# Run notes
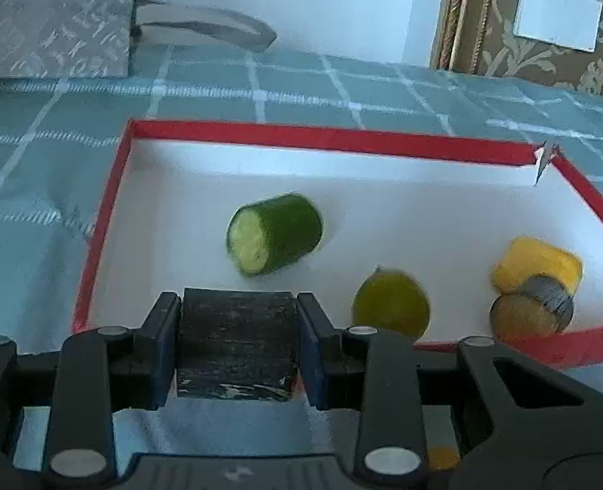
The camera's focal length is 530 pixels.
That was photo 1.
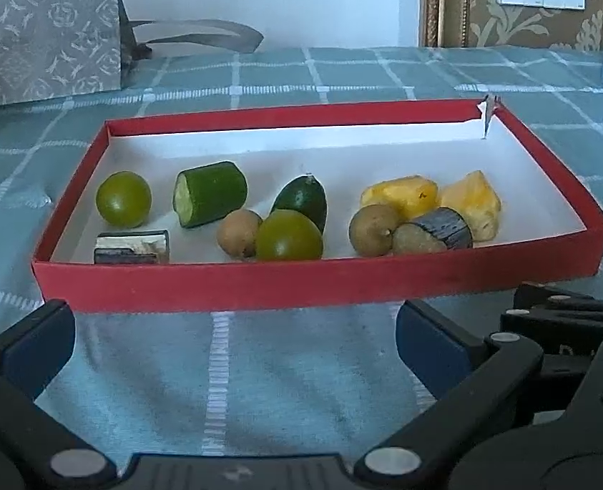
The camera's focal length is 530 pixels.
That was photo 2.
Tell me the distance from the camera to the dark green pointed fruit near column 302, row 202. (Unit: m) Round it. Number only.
0.30
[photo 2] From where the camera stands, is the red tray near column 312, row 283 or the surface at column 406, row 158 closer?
red tray near column 312, row 283
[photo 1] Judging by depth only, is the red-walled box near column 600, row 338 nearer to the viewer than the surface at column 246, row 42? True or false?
True
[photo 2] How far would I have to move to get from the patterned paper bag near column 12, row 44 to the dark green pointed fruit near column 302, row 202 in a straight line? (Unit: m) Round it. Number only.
0.41
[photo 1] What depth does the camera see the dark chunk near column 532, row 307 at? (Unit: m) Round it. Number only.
0.23
